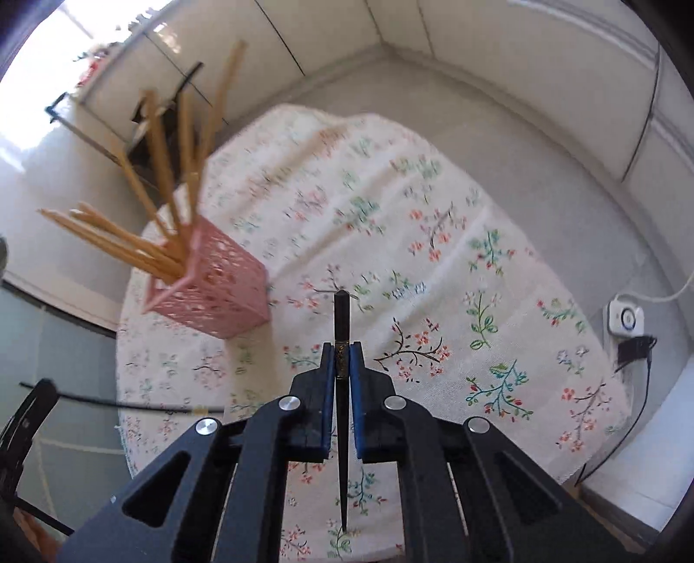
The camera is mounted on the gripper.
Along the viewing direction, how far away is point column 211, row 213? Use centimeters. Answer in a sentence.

Seen from the camera, point column 211, row 213 lies at a depth of 35.8 centimeters.

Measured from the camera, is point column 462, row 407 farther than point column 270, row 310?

no

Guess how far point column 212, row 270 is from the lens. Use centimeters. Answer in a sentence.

By my estimate, point column 212, row 270 is 19.5 centimeters from the camera.

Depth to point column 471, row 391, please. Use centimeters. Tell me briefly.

Point column 471, row 391 sits 16.4 centimeters from the camera.

